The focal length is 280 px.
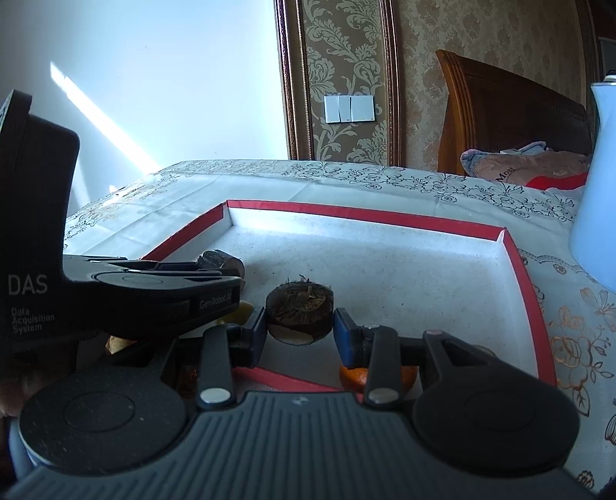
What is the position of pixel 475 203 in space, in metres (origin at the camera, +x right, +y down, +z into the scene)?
(0.262, -0.060, 0.366)

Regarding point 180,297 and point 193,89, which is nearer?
point 180,297

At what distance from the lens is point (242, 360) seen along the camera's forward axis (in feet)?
0.305

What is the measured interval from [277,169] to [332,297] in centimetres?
47.2

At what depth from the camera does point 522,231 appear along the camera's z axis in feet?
0.937

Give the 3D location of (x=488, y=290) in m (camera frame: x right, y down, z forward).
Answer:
(0.163, 0.040, 0.206)

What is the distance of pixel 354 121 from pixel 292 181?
0.529m

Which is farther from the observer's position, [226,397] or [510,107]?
[510,107]

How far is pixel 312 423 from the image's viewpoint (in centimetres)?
4.8

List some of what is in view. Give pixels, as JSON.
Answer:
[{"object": "yellowish fruit", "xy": [239, 310]}, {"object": "pale blue jug", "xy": [595, 185]}, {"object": "dark brown water chestnut", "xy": [299, 314]}]

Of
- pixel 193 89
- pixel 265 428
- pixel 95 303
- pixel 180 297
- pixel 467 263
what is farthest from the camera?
pixel 193 89

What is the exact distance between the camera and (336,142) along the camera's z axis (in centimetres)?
90.5

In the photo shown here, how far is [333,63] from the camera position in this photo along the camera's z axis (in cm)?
77.5

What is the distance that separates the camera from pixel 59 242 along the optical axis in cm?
6.2

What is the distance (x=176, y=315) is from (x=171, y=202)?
0.417 m

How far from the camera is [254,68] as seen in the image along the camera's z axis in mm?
764

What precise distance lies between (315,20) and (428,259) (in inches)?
32.99

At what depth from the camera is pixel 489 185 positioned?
1.419ft
